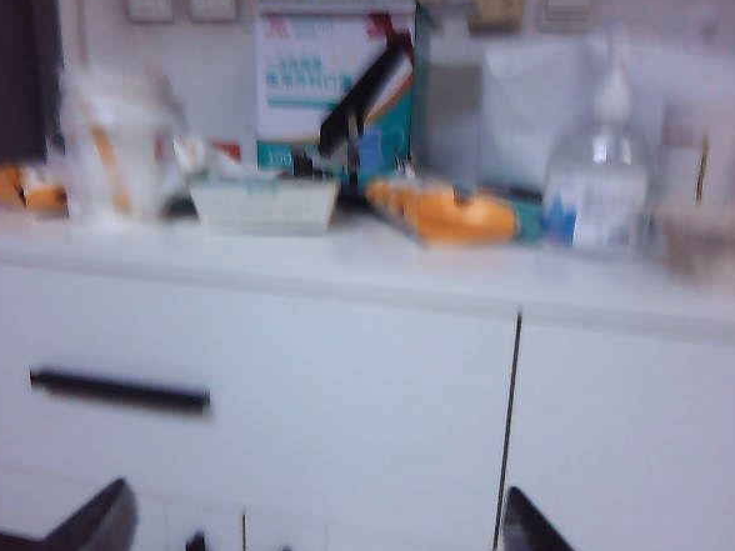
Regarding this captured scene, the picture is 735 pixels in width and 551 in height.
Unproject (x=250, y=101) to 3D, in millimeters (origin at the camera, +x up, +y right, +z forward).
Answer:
(309, -207, 1011)

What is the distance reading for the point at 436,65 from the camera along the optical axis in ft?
2.928

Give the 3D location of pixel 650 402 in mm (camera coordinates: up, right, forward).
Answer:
(-83, 183, 369)

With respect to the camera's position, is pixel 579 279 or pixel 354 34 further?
pixel 354 34

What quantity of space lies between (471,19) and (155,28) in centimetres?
56.5

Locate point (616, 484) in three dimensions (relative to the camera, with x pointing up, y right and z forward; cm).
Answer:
(-14.2, 17.0, 38.9)

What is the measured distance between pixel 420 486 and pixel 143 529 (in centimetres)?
25.0

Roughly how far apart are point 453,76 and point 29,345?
696 mm

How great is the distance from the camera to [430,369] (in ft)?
1.302

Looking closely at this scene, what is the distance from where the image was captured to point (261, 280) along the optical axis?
16.04 inches

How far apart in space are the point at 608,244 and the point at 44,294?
44.2 centimetres

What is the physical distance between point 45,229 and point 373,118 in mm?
448

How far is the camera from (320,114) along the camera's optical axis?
32.71 inches

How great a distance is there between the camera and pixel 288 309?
40.9cm

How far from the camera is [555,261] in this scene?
440 mm

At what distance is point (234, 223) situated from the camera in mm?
494

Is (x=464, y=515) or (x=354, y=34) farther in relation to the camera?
(x=354, y=34)

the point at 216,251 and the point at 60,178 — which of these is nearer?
the point at 216,251

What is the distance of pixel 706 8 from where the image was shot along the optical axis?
796 mm

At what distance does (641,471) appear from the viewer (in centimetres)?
38.3

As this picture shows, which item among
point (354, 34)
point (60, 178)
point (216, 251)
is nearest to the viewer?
point (216, 251)

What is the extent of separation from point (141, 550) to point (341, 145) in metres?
0.471

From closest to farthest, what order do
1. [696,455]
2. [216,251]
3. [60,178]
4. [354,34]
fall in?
[696,455] → [216,251] → [60,178] → [354,34]
